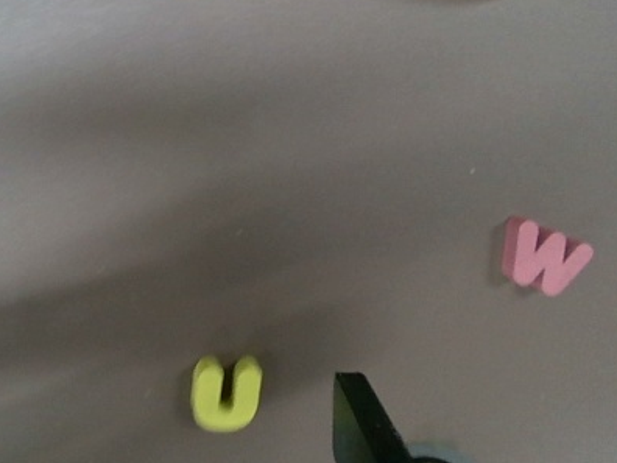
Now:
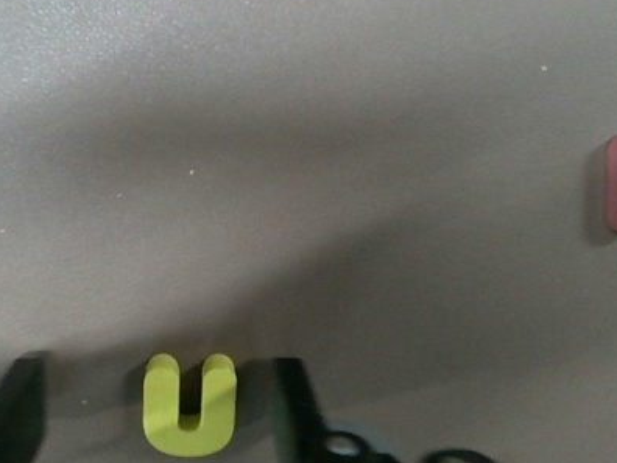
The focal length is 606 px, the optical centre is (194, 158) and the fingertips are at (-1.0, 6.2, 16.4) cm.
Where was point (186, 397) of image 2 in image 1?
[224, 388]
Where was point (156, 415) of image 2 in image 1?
[203, 401]
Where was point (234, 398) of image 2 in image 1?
[259, 389]
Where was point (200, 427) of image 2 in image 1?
[233, 411]
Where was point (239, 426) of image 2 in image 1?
[258, 410]
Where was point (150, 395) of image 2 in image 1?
[199, 385]
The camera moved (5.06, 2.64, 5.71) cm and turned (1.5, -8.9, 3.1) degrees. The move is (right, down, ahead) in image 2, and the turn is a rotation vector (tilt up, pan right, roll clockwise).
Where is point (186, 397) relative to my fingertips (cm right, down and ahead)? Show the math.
Match in image 1: (224, 388)
Lens distortion: small
Without the rotation = (224, 388) rotated by (-1.5, 8.9, -3.1) degrees = (334, 407)
Disparity in x = 334 - 186 = 148 px
Pixels from centre = 334 - 194 = 140 px
Depth = (focal length × move right - pixels from centre × move ahead) / disparity = (606 × 5.06 - 140 × 5.71) / 148 = (3066.36 - 799.4) / 148 = 2266.96 / 148 = 15.3 cm
Right of the camera = (x - centre x) × depth / focal length = (186 - 194) × 15.3 / 606 = -0.2 cm
Down from the camera = (y - centre y) × depth / focal length = (397 - 158) × 15.3 / 606 = 6.0 cm
From the fingertips = (right, down, depth) - fingertips = (-0.2, 6.0, 15.3) - (-1.0, 6.2, 16.4) = (0.8, -0.2, -1.1) cm
Would the fingertips close on that exact spot? yes
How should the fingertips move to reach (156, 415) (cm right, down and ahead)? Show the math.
Match in image 1: (203, 401)
Lens distortion: small
Without the rotation = (203, 401) rotated by (-1.5, 8.9, -3.1) degrees = (313, 420)
Disparity in x = 313 - 156 = 157 px
Pixels from centre = 313 - 194 = 119 px
Depth = (focal length × move right - pixels from centre × move ahead) / disparity = (606 × 5.06 - 119 × 5.71) / 157 = (3066.36 - 679.49) / 157 = 2386.87 / 157 = 15.2 cm
Right of the camera = (x - centre x) × depth / focal length = (156 - 194) × 15.2 / 606 = -1.0 cm
Down from the camera = (y - centre y) × depth / focal length = (415 - 158) × 15.2 / 606 = 6.4 cm
From the fingertips = (right, down, depth) - fingertips = (-1.0, 6.4, 15.2) - (-1.0, 6.2, 16.4) = (0.0, 0.2, -1.2) cm
Would the fingertips close on that exact spot? yes
